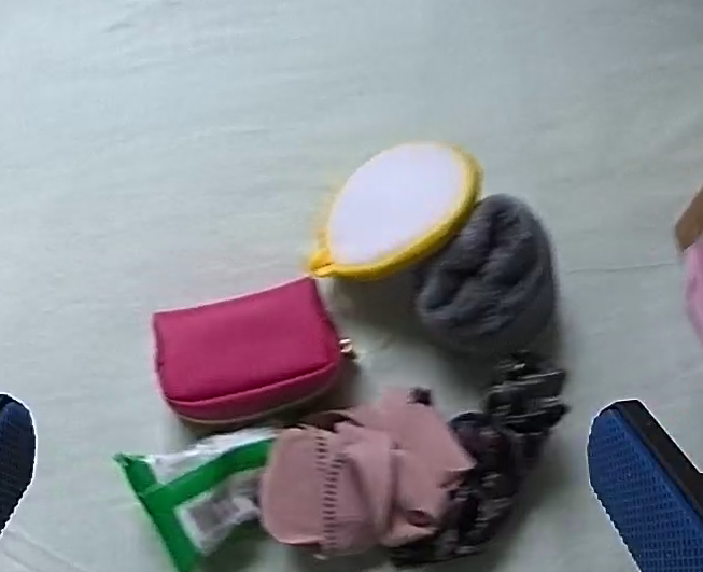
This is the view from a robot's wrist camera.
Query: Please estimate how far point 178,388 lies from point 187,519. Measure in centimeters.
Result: 7.5
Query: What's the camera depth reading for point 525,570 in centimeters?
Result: 35.1
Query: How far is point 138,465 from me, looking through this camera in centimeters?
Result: 34.5
